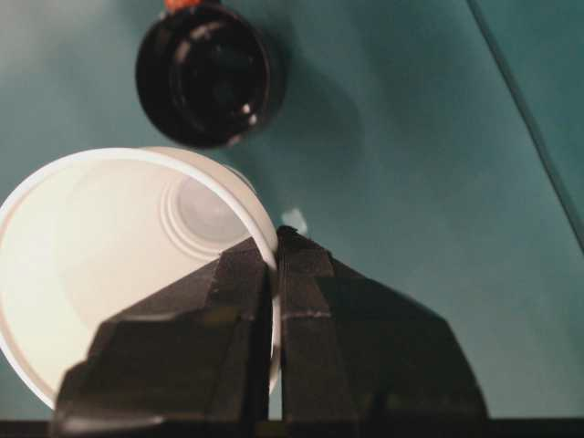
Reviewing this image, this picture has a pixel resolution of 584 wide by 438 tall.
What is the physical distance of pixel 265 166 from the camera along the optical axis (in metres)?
0.365

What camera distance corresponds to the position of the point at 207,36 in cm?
33.4

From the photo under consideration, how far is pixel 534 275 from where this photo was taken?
1.171 ft

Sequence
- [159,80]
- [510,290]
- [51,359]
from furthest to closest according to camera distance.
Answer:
[510,290] → [159,80] → [51,359]

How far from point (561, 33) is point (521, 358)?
20.1 cm

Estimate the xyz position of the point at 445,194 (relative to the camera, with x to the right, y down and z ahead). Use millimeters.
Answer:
(88, -32, 353)

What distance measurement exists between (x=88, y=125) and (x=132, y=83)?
42mm

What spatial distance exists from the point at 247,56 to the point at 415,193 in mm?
132

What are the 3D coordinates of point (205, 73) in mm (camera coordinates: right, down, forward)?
(-59, -104, 343)

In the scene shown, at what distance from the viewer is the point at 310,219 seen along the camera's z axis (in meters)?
0.368

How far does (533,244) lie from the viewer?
1.157 ft

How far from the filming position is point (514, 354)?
36.9cm

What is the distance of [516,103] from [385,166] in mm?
85

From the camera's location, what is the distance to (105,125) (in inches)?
14.69

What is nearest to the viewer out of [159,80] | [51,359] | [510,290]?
[51,359]

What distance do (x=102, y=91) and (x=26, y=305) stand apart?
26.6cm

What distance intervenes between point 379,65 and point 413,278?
135 millimetres

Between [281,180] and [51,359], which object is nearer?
[51,359]

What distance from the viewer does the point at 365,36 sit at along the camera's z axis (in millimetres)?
339

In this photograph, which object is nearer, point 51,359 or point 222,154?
point 51,359

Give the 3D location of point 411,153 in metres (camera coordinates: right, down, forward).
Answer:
(0.066, -0.057, 0.351)

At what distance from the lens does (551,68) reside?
1.082 ft

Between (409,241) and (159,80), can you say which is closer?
(159,80)
